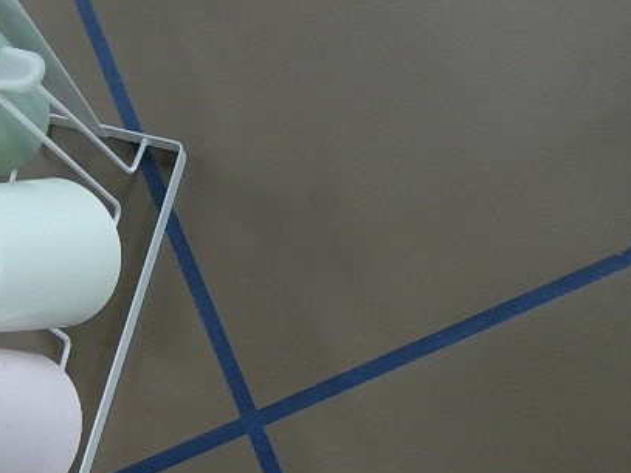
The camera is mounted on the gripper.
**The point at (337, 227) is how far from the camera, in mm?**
445 millimetres

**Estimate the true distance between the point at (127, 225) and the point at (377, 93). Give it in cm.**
18.0 centimetres

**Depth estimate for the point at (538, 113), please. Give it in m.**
0.463 metres

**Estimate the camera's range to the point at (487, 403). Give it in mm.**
409 millimetres

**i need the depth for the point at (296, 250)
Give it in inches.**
17.4 inches

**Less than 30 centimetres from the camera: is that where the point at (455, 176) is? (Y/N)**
N

